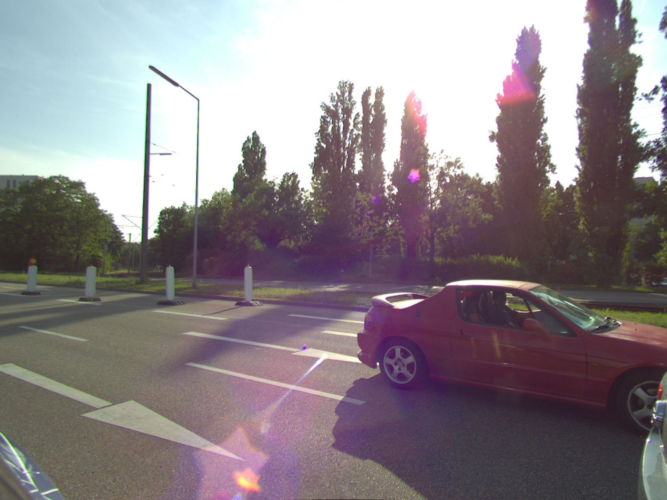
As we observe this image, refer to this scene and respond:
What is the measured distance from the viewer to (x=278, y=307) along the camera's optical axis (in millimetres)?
13380

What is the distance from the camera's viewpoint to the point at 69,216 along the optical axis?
5428 cm

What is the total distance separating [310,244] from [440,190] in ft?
84.8

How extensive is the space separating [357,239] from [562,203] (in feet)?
135

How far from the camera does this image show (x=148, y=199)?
2264cm

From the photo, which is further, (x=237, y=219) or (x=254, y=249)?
(x=254, y=249)

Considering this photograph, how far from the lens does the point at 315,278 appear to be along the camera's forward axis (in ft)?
122

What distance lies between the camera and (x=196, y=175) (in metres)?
18.6

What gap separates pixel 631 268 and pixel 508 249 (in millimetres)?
15073

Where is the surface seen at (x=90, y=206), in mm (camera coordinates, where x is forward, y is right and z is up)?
(55814, -32003, 5632)

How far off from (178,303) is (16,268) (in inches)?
2519

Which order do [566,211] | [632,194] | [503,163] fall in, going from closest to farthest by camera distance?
[632,194], [503,163], [566,211]

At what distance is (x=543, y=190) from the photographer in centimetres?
4501

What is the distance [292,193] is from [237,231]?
7240 millimetres

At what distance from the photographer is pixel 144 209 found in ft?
90.4

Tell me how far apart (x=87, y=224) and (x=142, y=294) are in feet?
158

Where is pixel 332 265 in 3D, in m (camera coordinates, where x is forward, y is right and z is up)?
(37.70, -0.04, -1.37)

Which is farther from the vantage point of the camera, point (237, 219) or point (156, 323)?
point (237, 219)

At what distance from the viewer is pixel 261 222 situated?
46435 millimetres

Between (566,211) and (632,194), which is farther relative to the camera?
(566,211)

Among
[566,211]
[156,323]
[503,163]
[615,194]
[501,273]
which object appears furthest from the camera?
[566,211]

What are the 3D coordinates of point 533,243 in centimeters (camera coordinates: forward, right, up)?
(4303, 2100, 66)

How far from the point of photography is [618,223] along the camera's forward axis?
116 feet
